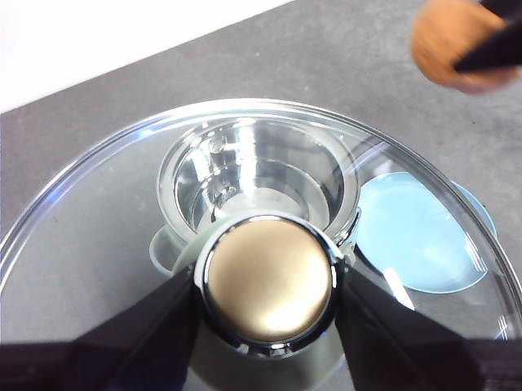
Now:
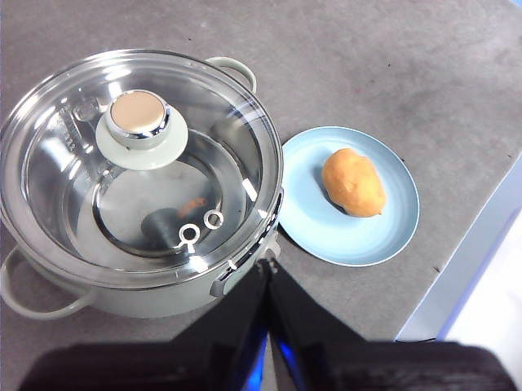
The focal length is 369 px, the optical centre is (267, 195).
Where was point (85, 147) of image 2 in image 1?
[214, 169]
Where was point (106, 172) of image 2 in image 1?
[224, 190]
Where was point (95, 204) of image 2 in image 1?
[213, 214]
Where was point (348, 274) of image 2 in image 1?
[420, 302]
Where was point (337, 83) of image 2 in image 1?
[420, 136]
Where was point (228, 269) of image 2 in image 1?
hidden
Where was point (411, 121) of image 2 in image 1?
[494, 172]
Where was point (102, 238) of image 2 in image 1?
hidden
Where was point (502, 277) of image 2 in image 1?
out of view
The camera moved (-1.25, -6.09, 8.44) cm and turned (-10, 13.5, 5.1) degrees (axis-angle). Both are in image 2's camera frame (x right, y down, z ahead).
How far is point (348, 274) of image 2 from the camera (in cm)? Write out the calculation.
Match in image 1: (420, 302)
Lens distortion: small
With the camera's turn undone = (420, 302) rotated by (10, -13.5, -5.1) degrees = (328, 221)
Disparity in y = 221 - 274 = -53 px
Pixels from centre = 221 - 195 = 26 px
Depth = (focal length * move down - pixels from centre * move ahead) / disparity = (369 * (-6.09) - 26 * 8.44) / (-53) = (-2247.21 - 219.44) / (-53) = -2466.65 / (-53) = 46.5 cm
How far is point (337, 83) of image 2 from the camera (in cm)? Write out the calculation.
Match in image 1: (420, 136)
Lens distortion: small
With the camera's turn undone = (420, 136) rotated by (10, -13.5, -5.1) degrees = (322, 64)
Disparity in y = 64 - 83 = -19 px
Pixels from centre = 64 - 195 = -131 px
Depth = (focal length * move down - pixels from centre * move ahead) / disparity = (369 * (-6.09) - (-131) * 8.44) / (-19) = (-2247.21 - (-1105.64)) / (-19) = -1141.57 / (-19) = 60.1 cm
